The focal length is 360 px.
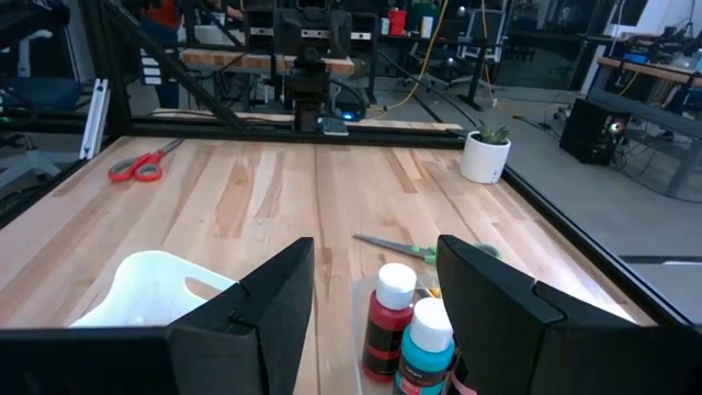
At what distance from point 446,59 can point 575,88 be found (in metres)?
1.75

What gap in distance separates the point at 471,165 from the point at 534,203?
0.12 m

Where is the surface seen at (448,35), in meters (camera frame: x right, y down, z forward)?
(1.177, -1.918, 4.270)

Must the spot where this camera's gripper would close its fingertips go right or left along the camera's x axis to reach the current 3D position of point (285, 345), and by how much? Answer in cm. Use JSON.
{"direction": "left", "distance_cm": 2.4}

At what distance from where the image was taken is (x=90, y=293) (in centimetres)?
34.3

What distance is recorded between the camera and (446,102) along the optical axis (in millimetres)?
4494

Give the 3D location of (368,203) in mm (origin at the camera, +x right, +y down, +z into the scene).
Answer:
(27, 12, 542)

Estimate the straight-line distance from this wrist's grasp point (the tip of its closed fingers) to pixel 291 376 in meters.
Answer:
0.04

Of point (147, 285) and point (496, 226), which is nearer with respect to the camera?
point (147, 285)

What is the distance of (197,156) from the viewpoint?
0.63 meters

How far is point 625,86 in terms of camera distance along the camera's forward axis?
3.27 m

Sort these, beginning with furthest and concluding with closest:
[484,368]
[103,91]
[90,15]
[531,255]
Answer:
[103,91] > [90,15] > [531,255] > [484,368]

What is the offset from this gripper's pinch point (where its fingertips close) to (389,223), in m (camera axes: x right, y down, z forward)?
(0.045, 0.020, 0.391)

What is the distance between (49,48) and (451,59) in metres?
4.13

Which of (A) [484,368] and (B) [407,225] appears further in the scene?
(B) [407,225]

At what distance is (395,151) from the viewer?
0.73 metres

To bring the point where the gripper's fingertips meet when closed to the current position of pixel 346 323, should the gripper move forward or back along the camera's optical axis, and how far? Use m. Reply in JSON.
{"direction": "forward", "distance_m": 0.232}

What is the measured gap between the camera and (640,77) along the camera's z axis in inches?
124.87

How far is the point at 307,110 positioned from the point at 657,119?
3.25 metres

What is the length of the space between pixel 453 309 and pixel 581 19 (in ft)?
18.21

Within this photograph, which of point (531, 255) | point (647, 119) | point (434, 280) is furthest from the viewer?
point (647, 119)

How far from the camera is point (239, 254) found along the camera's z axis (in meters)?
0.41

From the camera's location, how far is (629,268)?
1.399 feet

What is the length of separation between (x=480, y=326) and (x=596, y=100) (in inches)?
152.91

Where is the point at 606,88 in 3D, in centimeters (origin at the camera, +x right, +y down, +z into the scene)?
(247.2, -103.3, 341.2)

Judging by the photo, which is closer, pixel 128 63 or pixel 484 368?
pixel 484 368

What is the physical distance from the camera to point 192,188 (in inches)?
21.07
